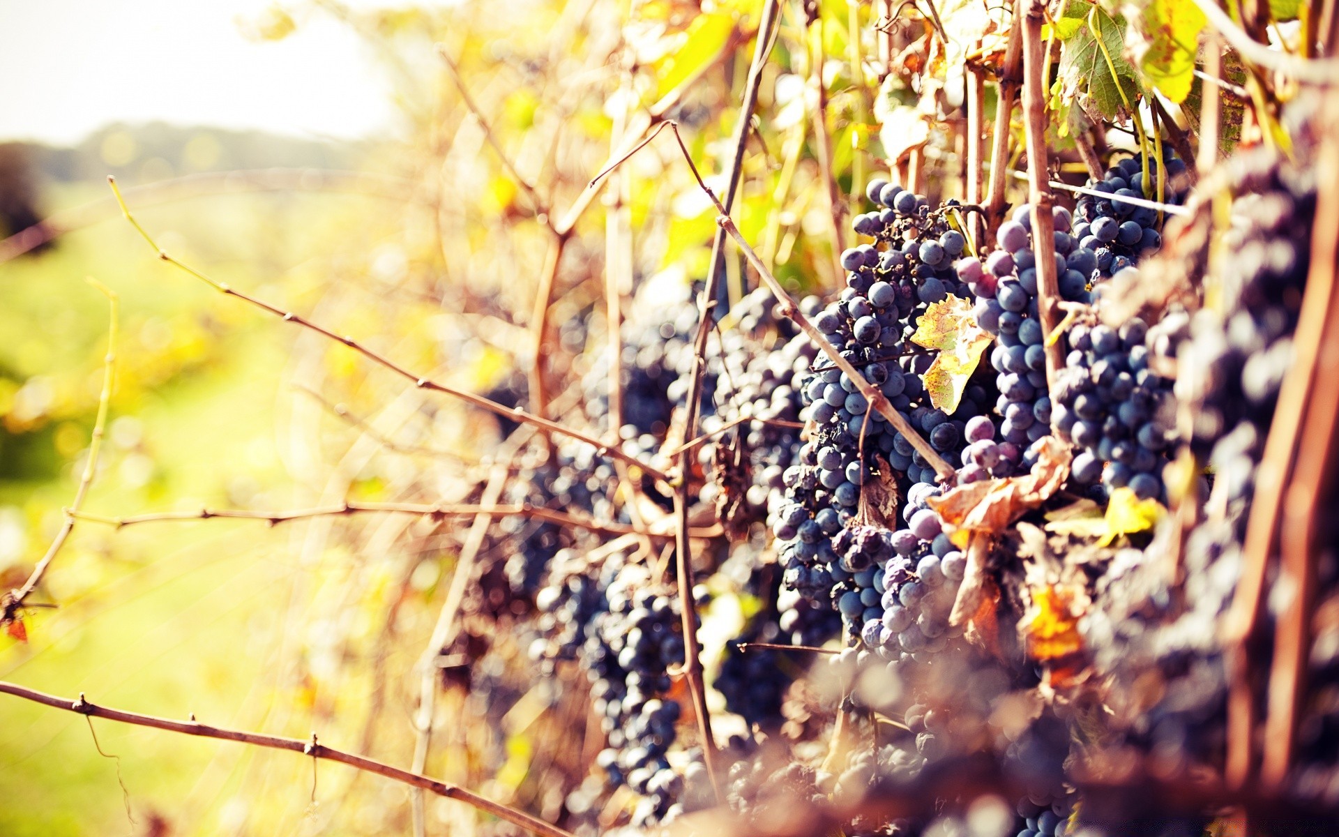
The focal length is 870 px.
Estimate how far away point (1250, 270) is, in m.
0.254
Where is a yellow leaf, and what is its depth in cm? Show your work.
Location: (951, 349)
Opposite edges: (947, 411), (954, 296)
Size in the image = sqrt((954 - 947)**2 + (411 - 296)**2) = 115 px
Actual size ~ 5.2 cm
Distance = focal length * actual size / size in the image = 870 * 5.2 / 115 = 39.3 cm
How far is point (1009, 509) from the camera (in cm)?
34.6
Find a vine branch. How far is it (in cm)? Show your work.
Location: (385, 360)
Opposite edges: (107, 180), (666, 481)
Size in the image = sqrt((666 - 107)**2 + (481 - 180)**2) = 635 px
Actual size ~ 34.4 cm
Distance = focal length * actual size / size in the image = 870 * 34.4 / 635 = 47.1 cm
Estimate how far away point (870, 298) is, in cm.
40.6
